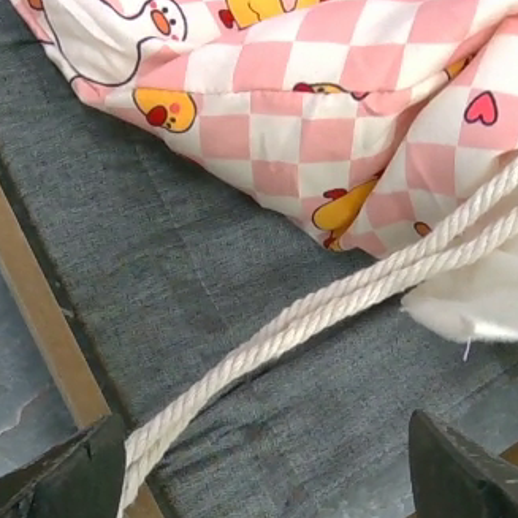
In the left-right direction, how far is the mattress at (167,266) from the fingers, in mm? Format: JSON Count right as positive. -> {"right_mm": -38}
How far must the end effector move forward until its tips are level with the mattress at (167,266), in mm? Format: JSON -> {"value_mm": 96}
